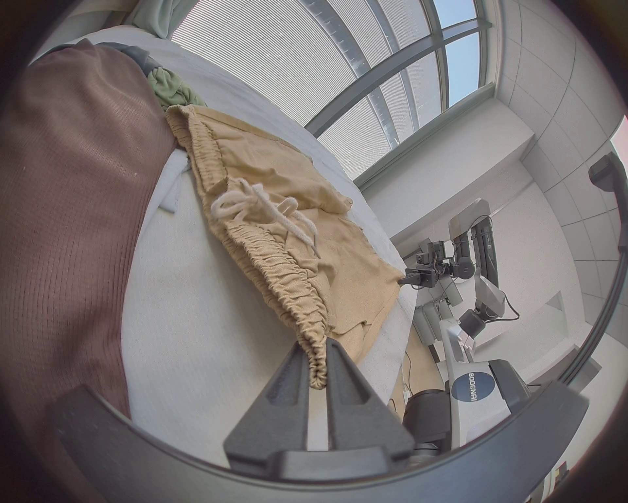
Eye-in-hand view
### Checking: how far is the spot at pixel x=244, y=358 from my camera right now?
Somewhere near 0.10 metres.

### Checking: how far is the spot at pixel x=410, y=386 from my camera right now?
Somewhere near 1.20 metres.

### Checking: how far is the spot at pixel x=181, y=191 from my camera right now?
Somewhere near 0.13 metres.

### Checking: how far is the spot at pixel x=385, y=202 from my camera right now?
Somewhere near 2.04 metres.

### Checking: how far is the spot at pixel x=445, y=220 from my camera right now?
Somewhere near 2.12 metres.

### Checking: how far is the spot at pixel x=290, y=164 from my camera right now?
Somewhere near 0.29 metres.

